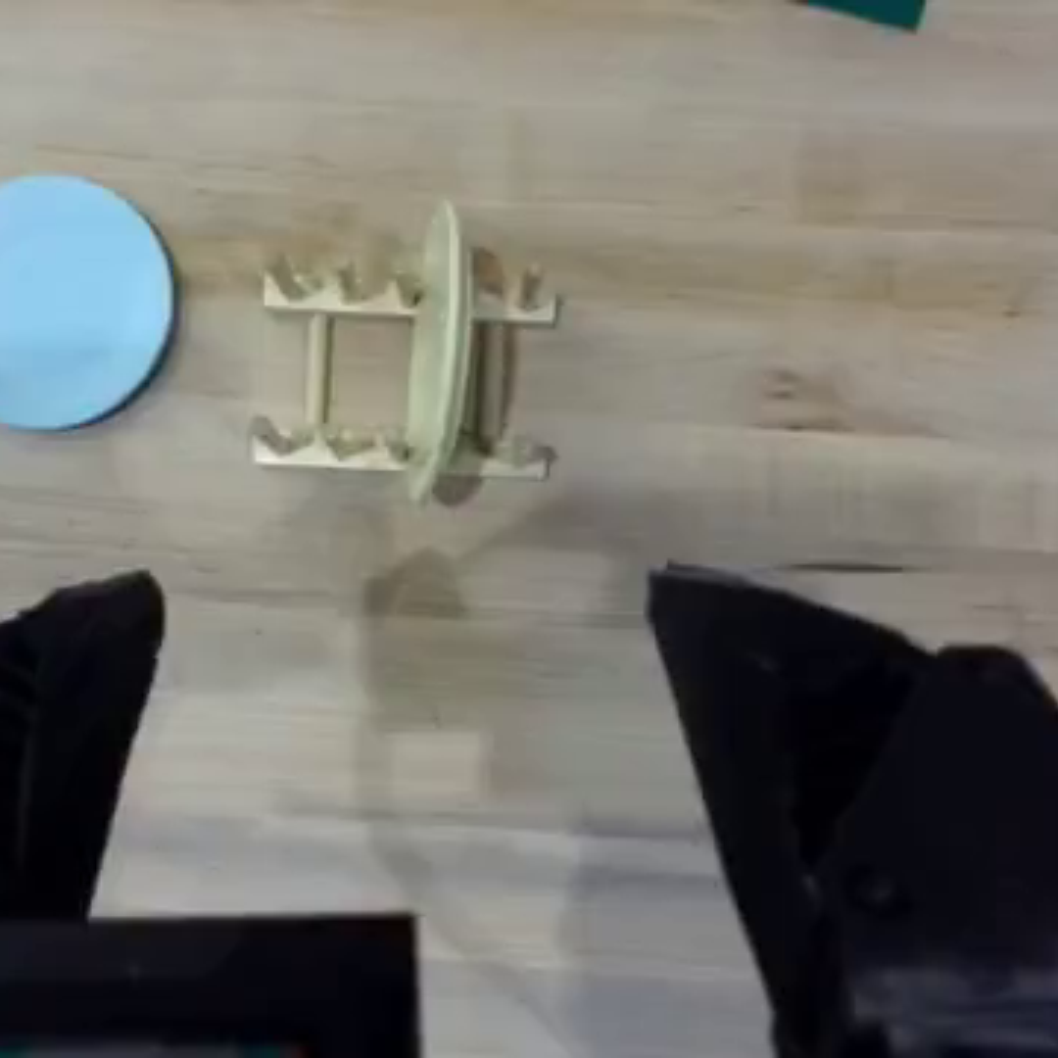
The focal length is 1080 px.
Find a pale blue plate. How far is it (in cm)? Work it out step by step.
Pixel: (48, 283)
Edge pixels: (48, 177), (48, 427)
Size in pixels = 427 - 177 = 250 px
Real size ≈ 11.3 cm
Depth = focal length * real size / size in pixels = 1080 * 11.3 / 250 = 48.8 cm
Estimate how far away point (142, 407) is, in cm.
48.2
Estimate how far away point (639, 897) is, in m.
0.458
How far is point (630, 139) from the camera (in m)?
0.478
